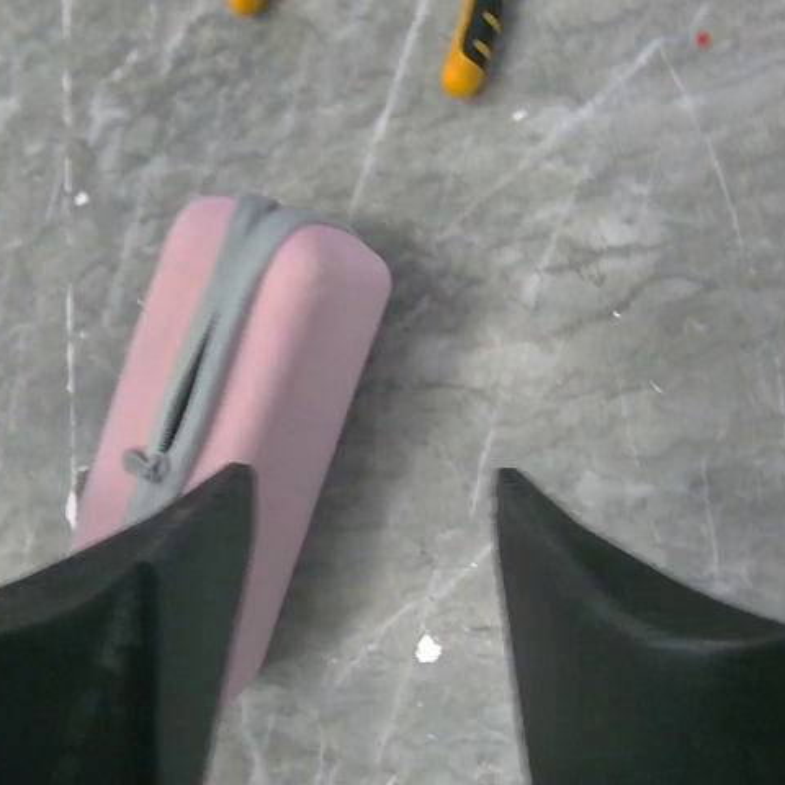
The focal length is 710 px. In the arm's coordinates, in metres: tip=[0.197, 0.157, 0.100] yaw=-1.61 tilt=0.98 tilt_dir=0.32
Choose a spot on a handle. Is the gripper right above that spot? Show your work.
Handle: at (475, 44)
Where the gripper would land: (513, 451)
Gap right in the picture ≈ -0.007 m
Gap up in the picture ≈ 0.129 m
Picture right, in the arm's axes = (cos(yaw), sin(yaw)) = (cos(-1.61), sin(-1.61)) = (-0.039, -0.999)
Picture up, in the arm's axes = (-sin(yaw), cos(yaw)) = (0.999, -0.039)
Move = gap right × picture right + gap up × picture up = -0.007 × (-0.039, -0.999) + 0.129 × (0.999, -0.039) = (0.129, 0.002) m
Target = tip + move = (0.197, 0.157) + (0.129, 0.002) = (0.326, 0.159) m
Length of the move = √(0.129² + 0.002²) = 0.129 m
Lined up (within 0.02 m)? 0.129 ≥ 0.02, so no
